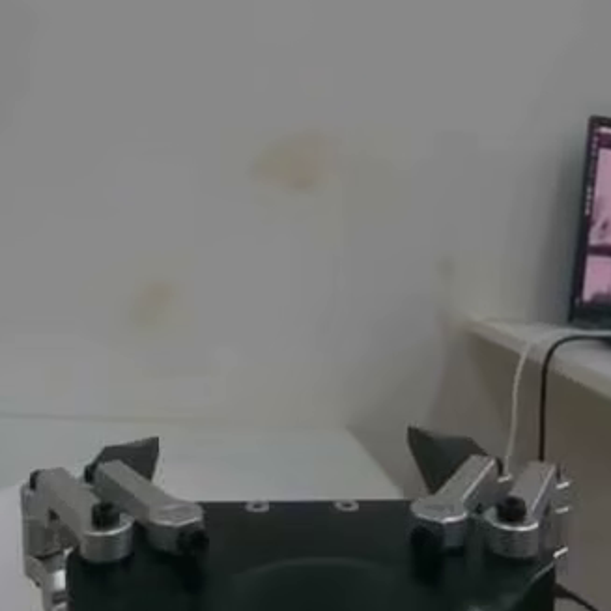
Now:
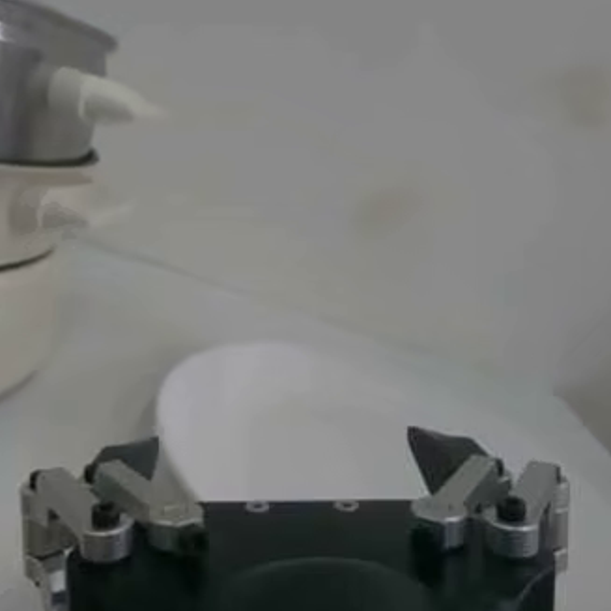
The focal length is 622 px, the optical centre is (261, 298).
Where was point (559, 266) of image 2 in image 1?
[316, 313]
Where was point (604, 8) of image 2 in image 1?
[290, 89]
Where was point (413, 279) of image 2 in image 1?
[192, 356]
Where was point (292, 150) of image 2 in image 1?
[44, 263]
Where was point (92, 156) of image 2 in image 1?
out of view
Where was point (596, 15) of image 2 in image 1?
[286, 96]
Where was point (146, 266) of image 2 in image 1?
out of view
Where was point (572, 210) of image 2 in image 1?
[313, 263]
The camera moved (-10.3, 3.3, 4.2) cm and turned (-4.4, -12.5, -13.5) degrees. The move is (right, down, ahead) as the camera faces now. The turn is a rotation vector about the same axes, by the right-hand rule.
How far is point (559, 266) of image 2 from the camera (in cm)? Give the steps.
Match in image 1: (316, 313)
Lens distortion: small
Without the rotation = (316, 313) rotated by (4.4, 12.5, 13.5) degrees = (457, 295)
Parallax in x = 457 - 559 = -102 px
Pixels from centre = 457 - 261 = 196 px
Depth = (focal length * move right - pixels from centre * move ahead) / parallax = (622 * (-10.3) - 196 * 4.2) / (-102) = (-6406.6 - 823.2) / (-102) = -7229.8 / (-102) = 70.9 cm
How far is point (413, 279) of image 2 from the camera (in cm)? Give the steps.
Match in image 1: (192, 356)
Lens distortion: small
Without the rotation = (192, 356) rotated by (4.4, 12.5, 13.5) degrees = (321, 307)
Parallax in x = 321 - 413 = -92 px
Pixels from centre = 321 - 261 = 60 px
Depth = (focal length * move right - pixels from centre * move ahead) / parallax = (622 * (-10.3) - 60 * 4.2) / (-92) = (-6406.6 - 252) / (-92) = -6658.6 / (-92) = 72.4 cm
